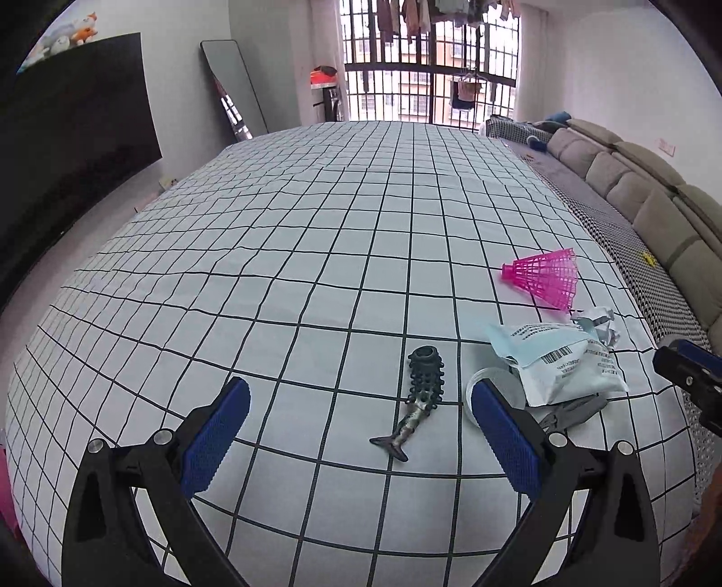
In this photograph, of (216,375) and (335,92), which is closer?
(216,375)

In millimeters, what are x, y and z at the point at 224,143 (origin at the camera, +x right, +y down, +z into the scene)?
(-1017, -1175, 1618)

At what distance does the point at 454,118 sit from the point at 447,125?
15.2 cm

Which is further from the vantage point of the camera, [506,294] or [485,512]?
[506,294]

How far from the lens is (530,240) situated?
27.7 cm

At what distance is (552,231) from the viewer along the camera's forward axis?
294mm

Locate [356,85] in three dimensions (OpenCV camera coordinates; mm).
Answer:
(-81, -2864, 2829)

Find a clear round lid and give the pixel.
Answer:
[508, 385]

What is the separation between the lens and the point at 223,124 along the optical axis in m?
1.537

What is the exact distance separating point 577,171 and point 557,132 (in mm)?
646

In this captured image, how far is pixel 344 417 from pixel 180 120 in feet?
6.136

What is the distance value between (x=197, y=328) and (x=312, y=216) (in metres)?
0.187

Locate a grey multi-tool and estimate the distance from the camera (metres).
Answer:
(573, 411), 0.123 metres

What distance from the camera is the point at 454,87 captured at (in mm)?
2337

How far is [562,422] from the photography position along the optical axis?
0.122 metres

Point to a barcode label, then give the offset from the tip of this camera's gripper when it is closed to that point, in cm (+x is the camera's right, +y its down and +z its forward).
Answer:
(559, 361), offset (11.2, -0.1, -0.5)

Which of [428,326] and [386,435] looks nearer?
[386,435]

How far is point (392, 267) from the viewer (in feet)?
0.806

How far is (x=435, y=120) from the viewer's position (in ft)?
10.009

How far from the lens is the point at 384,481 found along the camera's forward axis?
125 millimetres

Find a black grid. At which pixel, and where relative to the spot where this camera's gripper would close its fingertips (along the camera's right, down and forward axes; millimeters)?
(316, 226), offset (-52, -120, 172)
